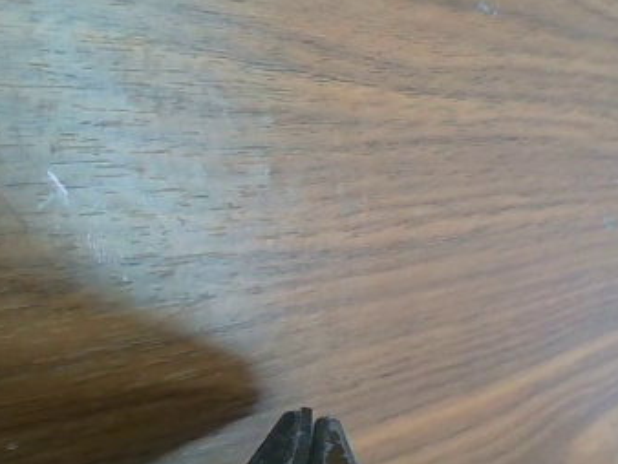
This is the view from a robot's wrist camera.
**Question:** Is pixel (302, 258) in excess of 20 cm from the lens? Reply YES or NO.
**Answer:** NO

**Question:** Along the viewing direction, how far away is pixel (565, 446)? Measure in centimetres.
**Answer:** Approx. 25.7 cm

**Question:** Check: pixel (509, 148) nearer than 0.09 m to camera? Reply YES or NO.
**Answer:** NO

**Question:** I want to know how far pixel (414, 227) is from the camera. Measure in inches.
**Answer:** Approx. 6.7 in

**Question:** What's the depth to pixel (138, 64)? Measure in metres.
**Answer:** Approx. 0.119 m

